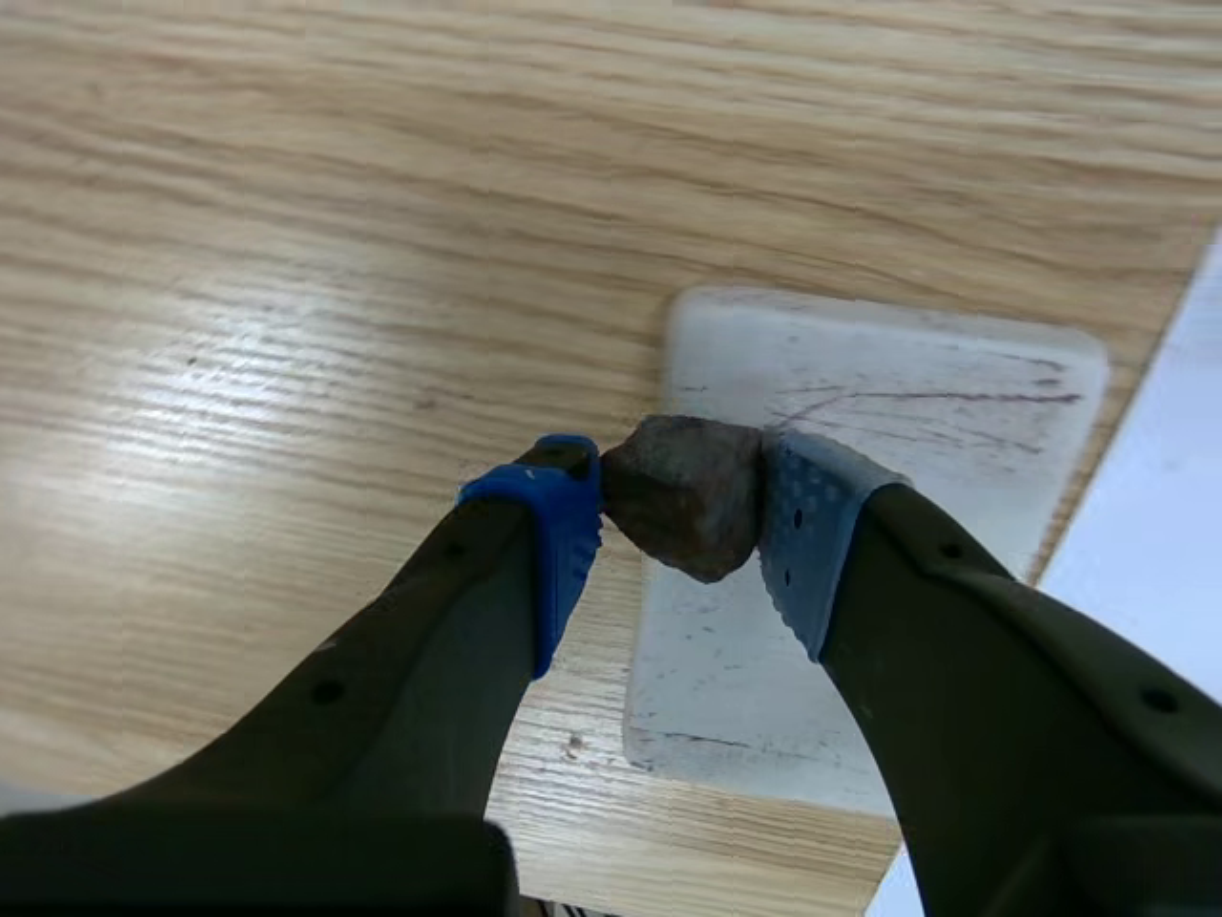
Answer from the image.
From this photo, how wide is the brown-grey mineral at (688,493)?

0.028 m

How far would I have to move to get from the white streak plate at (917,440) to the brown-grey mineral at (688,493) in a straight line?

0.036 m

